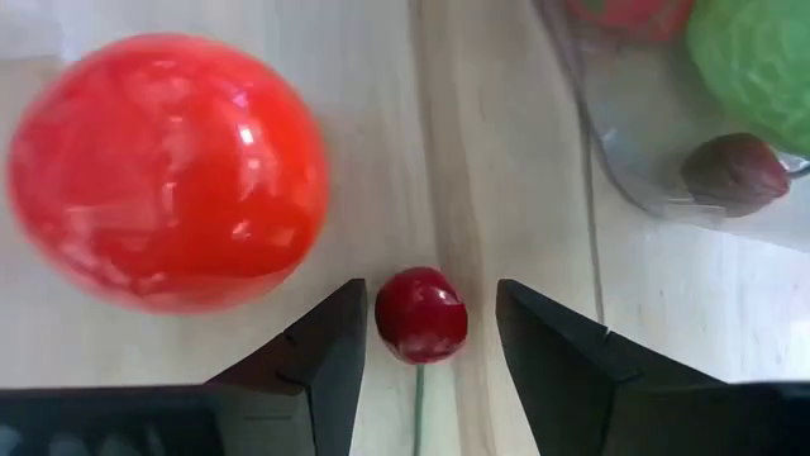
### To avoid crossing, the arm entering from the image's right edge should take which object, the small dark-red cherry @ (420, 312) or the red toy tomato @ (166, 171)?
The small dark-red cherry.

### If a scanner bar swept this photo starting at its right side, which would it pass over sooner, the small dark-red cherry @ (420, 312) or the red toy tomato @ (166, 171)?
The small dark-red cherry.

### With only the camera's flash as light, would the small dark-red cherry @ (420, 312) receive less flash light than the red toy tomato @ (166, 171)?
Yes.

